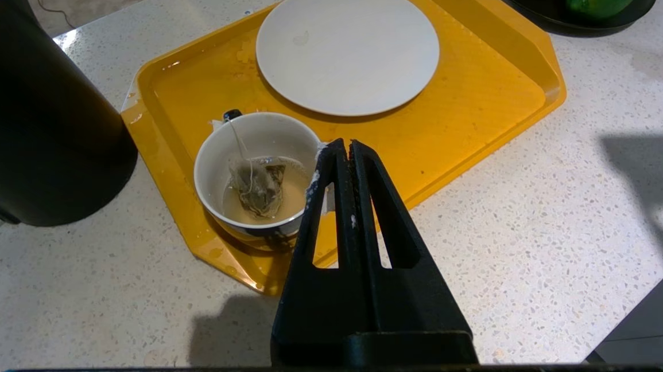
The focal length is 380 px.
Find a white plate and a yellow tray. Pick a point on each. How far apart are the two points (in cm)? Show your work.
White plate: pixel (346, 49), depth ≈ 43.1 cm
Yellow tray: pixel (478, 73), depth ≈ 42.3 cm
Gap in the image plane ≈ 15.1 cm
Depth gap = 43.1 - 42.3 = 0.8 cm
Straight-line distance = √(gap in the image plane² + depth gap²) = √(15.1² + 0.8²) = 15.1 cm
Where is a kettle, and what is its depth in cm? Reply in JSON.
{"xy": [20, 114], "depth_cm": 24.8}
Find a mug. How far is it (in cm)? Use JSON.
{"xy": [258, 179], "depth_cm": 30.5}
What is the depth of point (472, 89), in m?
0.412
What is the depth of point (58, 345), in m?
0.291
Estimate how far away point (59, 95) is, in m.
0.274
